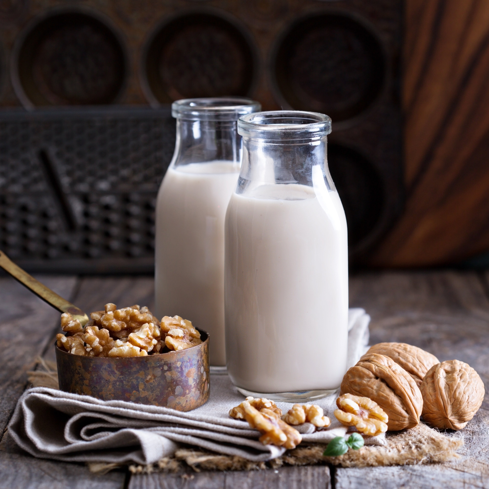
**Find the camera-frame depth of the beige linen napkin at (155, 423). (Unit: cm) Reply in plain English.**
In this image, the depth of the beige linen napkin at (155, 423) is roughly 47 cm.

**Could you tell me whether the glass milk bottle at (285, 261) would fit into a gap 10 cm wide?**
Yep

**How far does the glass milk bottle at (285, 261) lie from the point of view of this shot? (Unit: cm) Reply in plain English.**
The glass milk bottle at (285, 261) has a depth from the camera of 49 cm.

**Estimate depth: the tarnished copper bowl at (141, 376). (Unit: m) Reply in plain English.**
The tarnished copper bowl at (141, 376) has a depth from the camera of 0.47 m.

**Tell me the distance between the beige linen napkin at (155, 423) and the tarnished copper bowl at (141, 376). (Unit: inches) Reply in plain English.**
Taking depth into account, the beige linen napkin at (155, 423) and the tarnished copper bowl at (141, 376) are 1 in apart.

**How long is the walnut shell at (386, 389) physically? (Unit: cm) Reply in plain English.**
At its longest, the walnut shell at (386, 389) measures roughly 4 cm.

